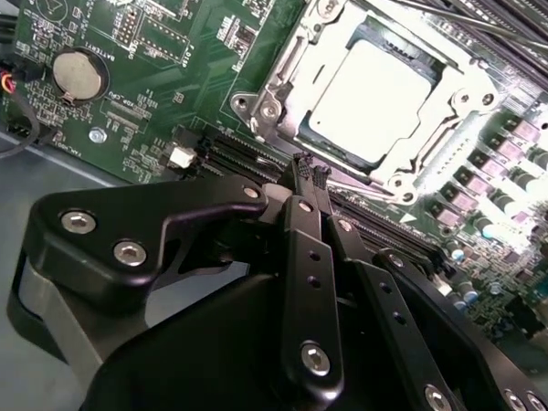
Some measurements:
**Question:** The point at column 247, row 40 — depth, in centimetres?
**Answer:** About 14.9 cm.

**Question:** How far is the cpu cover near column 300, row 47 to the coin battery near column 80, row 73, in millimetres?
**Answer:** About 92 mm.

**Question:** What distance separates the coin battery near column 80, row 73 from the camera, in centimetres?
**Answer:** About 15.0 cm.

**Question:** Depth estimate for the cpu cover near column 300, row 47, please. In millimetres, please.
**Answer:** About 144 mm.

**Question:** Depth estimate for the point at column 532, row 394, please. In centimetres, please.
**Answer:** About 8.4 cm.

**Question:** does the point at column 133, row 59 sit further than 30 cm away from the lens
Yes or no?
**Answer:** No.

